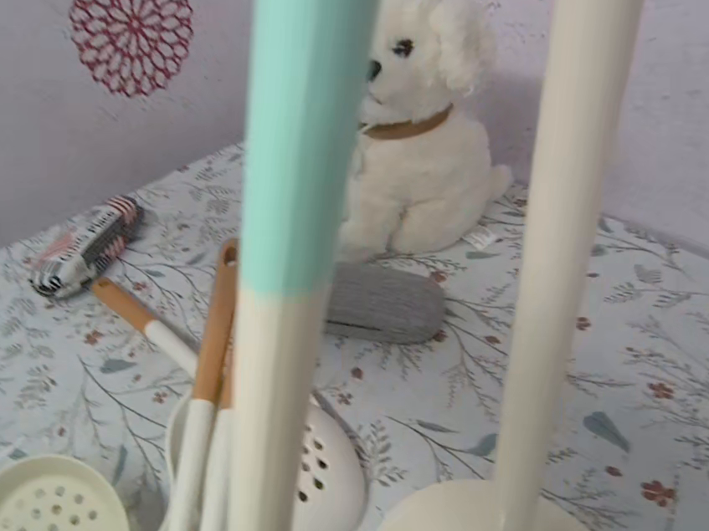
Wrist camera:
How far does the spot at pixel x=557, y=346 sit from the spot at pixel x=84, y=287 in mm? Roughly is fine. Leave out the unit. 490
What distance is the spot at pixel x=84, y=287 from the camera at in mm? Roughly is fine. Leave out the unit. 549
What distance is the spot at pixel x=557, y=346 from the camera at in mm? Roughly is fine. Leave out the unit. 207
Tell which is farther away: the spot at pixel x=34, y=513 or the spot at pixel x=100, y=305. spot at pixel x=100, y=305
Which has the larger depth value, the spot at pixel x=562, y=510 or the spot at pixel x=42, y=210? spot at pixel x=42, y=210
what depth is the spot at pixel x=54, y=61 at
Measure in mm. Roughly is fine. Leave out the unit. 658
